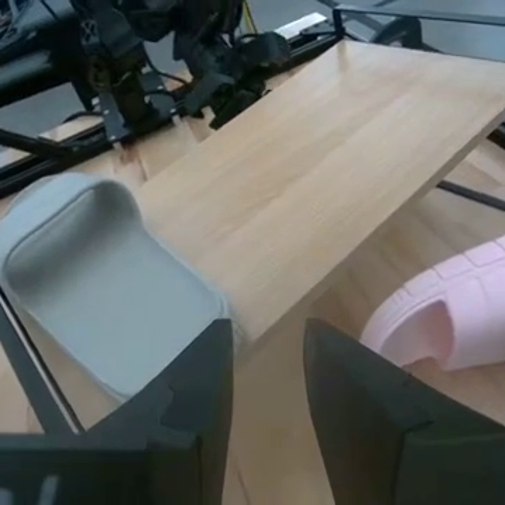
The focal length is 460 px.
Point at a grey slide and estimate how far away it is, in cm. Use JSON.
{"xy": [119, 302], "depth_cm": 25.0}
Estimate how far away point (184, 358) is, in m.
0.082
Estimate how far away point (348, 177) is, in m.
0.318
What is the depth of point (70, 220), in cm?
30.0
